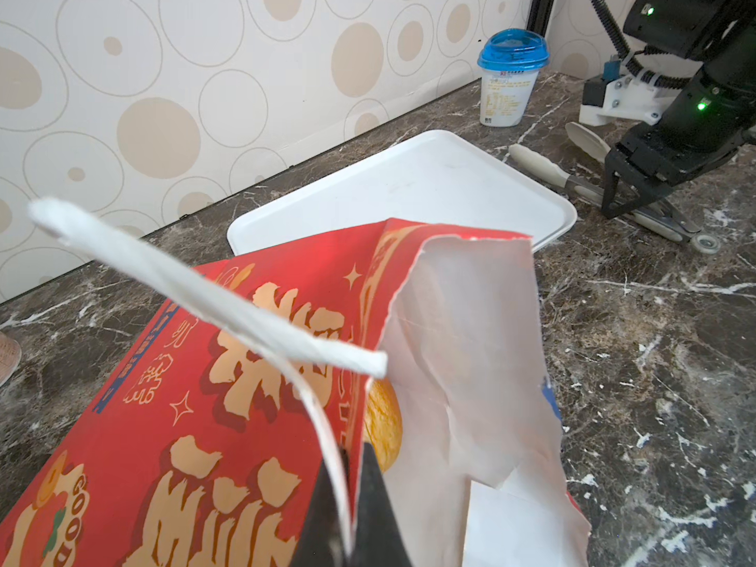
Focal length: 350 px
(1) Picture-wise, does getting the blue-lidded container located at <513, 59> to the white plastic tray located at <430, 180> require moving it down or up?
Solution: down
(2) So the gripper opens to 20 centimetres. Is the blue-lidded container located at <513, 59> too wide for it?
Solution: no
(3) In this wrist photo, which way must the blue-lidded container located at <513, 59> be shifted sideways to sit at the horizontal centre?
Solution: left
